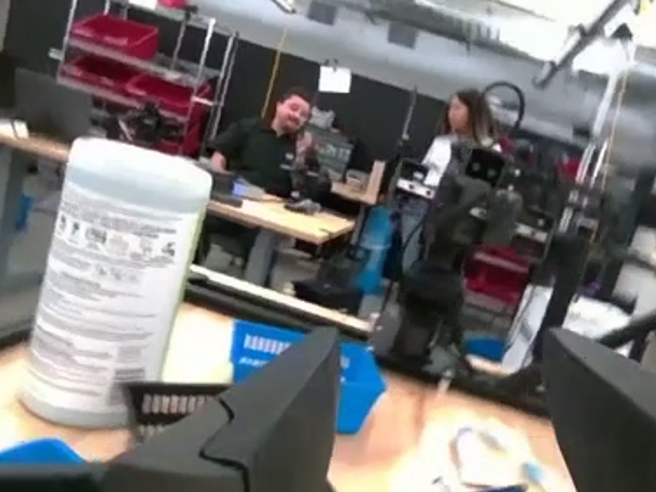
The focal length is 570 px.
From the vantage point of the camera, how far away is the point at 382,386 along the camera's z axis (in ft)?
1.79

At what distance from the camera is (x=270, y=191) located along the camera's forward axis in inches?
105.23

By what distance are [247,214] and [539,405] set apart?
1.57 m

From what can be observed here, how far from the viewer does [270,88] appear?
4.43 m

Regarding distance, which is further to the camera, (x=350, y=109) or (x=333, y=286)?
(x=350, y=109)

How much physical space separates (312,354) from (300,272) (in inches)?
100.73

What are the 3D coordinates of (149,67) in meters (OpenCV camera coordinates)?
(-1.246, -1.260, 4.192)

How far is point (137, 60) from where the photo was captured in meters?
4.21

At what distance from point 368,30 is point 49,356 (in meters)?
4.35

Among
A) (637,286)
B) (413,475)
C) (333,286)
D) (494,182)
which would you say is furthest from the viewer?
(637,286)

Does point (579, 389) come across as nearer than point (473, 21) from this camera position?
Yes

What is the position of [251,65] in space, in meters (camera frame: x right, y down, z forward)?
(-0.572, -1.371, 4.435)

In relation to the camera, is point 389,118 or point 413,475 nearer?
point 413,475

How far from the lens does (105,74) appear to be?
165.72 inches

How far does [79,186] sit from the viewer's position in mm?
431

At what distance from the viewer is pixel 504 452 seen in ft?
1.96

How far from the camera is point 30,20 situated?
172.17 inches

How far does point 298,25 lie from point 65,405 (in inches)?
173.67

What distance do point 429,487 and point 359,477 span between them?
0.218 ft

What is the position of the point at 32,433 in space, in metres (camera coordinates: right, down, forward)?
(-0.216, 0.138, 0.439)

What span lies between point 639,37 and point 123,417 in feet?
13.63

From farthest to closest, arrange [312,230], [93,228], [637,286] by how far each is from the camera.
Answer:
[637,286] → [312,230] → [93,228]

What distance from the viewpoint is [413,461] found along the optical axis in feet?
1.76
